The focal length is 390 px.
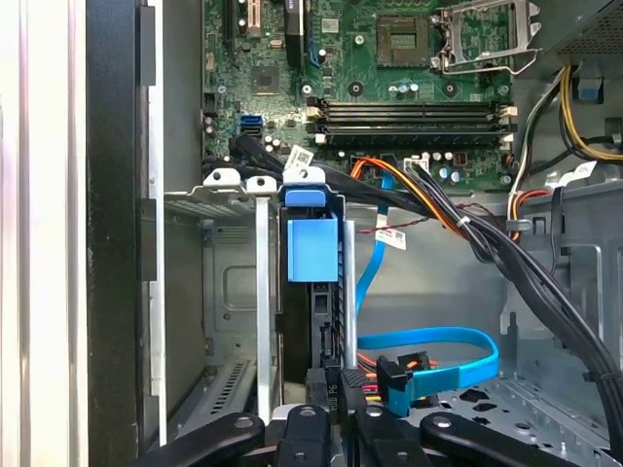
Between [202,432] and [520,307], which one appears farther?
[520,307]

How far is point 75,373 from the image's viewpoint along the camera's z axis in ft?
1.025

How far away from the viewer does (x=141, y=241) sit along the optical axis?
0.477 ft

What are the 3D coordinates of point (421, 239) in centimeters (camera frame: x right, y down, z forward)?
(9.3, 0.1, 32.3)

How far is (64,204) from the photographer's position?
12.42 inches

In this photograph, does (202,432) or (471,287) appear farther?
(471,287)

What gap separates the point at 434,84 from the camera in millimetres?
305

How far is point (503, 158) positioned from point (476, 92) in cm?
5.7

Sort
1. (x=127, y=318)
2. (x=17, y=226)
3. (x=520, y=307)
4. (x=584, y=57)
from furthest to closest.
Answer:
(x=17, y=226) > (x=584, y=57) > (x=520, y=307) > (x=127, y=318)

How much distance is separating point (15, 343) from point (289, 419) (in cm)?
31.1

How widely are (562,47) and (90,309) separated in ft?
1.083

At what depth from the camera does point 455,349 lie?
32.2 cm

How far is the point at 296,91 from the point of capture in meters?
0.302

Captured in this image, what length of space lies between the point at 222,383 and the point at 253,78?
22.7 cm

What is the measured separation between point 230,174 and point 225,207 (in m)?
0.073

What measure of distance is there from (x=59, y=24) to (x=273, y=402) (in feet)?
1.156

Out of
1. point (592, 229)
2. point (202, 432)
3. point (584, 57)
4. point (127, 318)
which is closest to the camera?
point (202, 432)

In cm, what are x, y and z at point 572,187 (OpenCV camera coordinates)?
(16.2, -3.2, 23.5)

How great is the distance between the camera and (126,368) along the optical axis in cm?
14.2

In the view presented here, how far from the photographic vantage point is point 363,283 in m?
0.249

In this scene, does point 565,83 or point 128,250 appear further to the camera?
point 565,83

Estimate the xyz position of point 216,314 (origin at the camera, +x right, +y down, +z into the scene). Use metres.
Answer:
(-0.075, 0.061, 0.311)

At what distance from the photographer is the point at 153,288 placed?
149 mm
